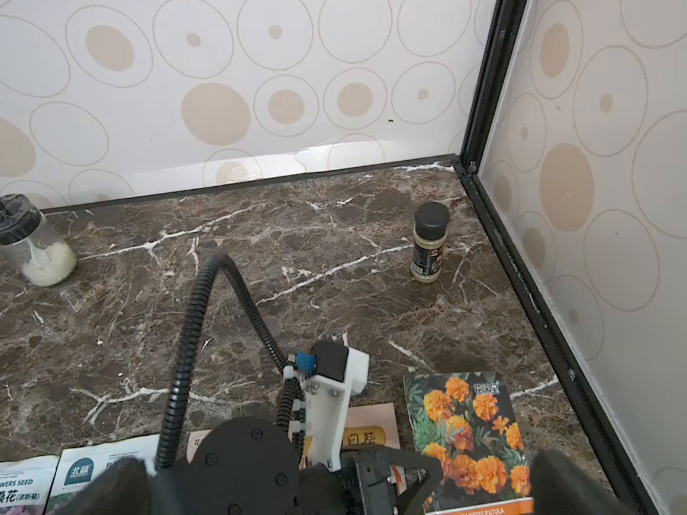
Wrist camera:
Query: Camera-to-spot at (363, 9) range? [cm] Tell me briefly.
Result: Around 54.1 cm.
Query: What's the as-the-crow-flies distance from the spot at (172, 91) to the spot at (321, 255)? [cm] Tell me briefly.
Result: roughly 32.0 cm
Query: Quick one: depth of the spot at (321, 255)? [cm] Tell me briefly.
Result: Around 57.4 cm.
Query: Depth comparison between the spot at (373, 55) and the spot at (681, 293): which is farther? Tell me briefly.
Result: The spot at (373, 55) is further away.
